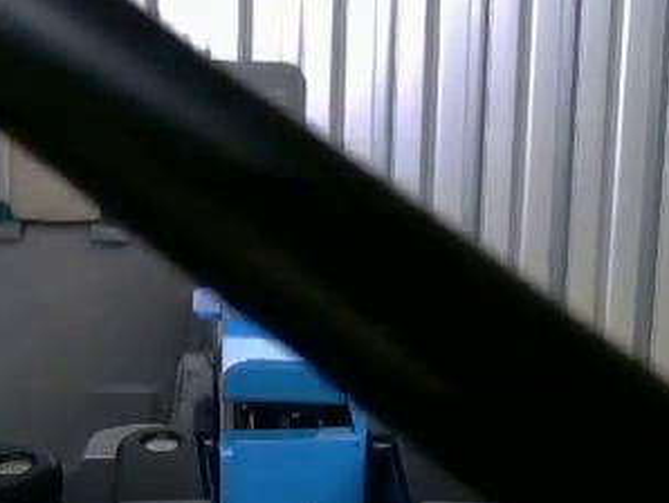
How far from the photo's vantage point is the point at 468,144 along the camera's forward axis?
0.397 metres

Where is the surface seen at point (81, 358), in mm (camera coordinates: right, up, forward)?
(-110, -46, 379)

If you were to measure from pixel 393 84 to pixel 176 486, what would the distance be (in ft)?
0.993

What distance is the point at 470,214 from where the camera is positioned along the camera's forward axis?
403 millimetres

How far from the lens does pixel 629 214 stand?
41.5 cm

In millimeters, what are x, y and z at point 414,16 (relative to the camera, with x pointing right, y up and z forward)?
(34, 102, 381)

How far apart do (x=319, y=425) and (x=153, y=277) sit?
0.262 metres

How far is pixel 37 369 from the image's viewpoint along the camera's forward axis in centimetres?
37.6

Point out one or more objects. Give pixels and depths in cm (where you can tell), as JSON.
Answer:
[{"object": "disk", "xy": [290, 468], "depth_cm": 12.0}, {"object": "thick black cable", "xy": [167, 165]}, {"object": "holder", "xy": [55, 344], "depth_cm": 37.6}]

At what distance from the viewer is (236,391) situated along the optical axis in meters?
0.124

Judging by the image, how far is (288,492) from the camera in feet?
0.395

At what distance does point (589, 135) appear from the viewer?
40.4 cm

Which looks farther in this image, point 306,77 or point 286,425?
point 306,77

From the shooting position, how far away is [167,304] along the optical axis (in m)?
0.380

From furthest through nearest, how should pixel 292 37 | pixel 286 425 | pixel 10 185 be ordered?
pixel 292 37 → pixel 10 185 → pixel 286 425

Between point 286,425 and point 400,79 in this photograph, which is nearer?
point 286,425

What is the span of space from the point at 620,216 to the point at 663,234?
0.022 metres

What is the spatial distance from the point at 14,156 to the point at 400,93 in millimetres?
167
